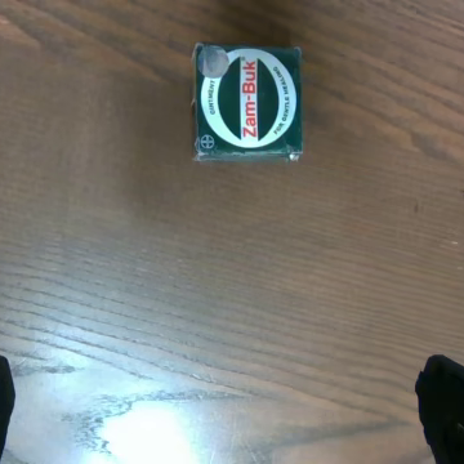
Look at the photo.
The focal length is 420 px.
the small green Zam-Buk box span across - 63 mm
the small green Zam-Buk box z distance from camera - 239 mm
